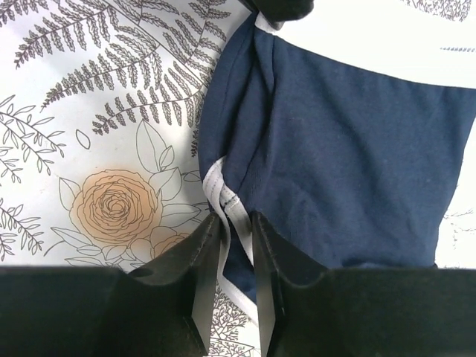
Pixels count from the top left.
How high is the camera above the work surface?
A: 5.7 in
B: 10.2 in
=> A
